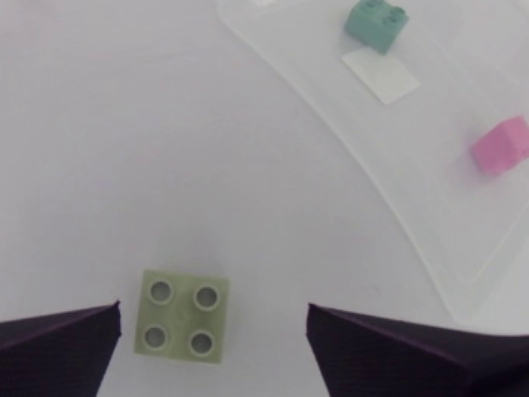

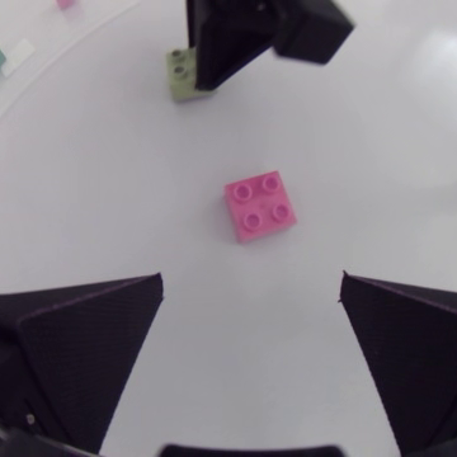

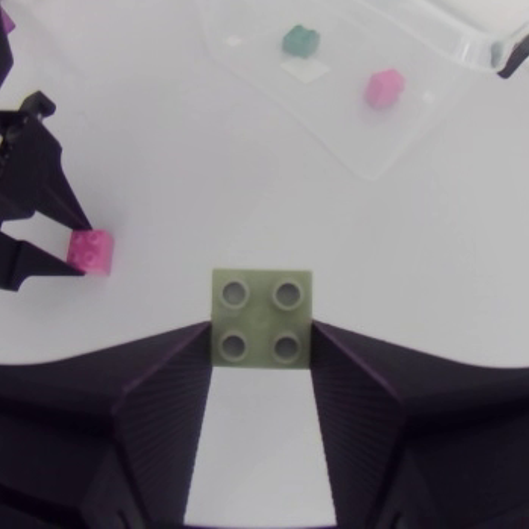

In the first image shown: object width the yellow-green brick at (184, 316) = 3.0 cm
